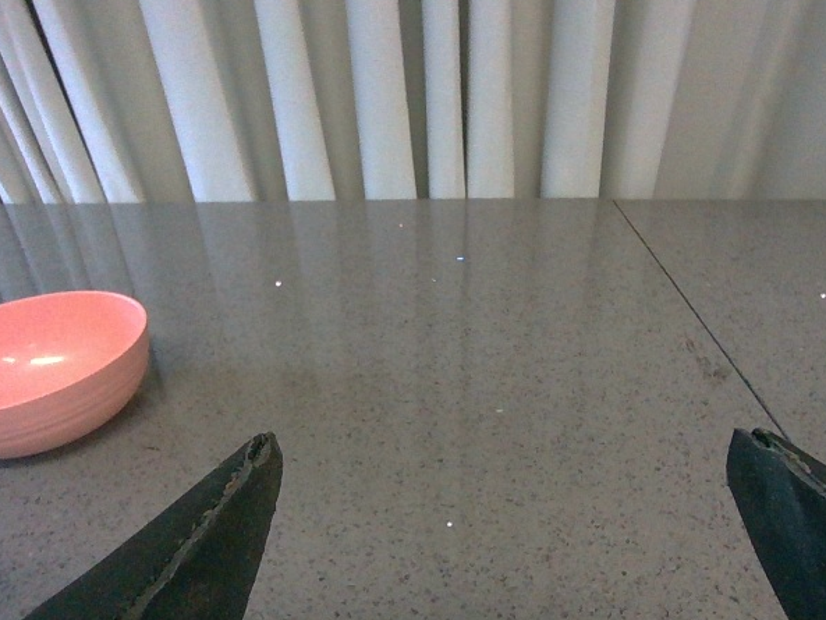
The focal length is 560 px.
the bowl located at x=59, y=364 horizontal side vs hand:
left
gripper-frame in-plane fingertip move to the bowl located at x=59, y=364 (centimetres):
27 to the left; 15 down
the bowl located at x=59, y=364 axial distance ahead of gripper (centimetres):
23
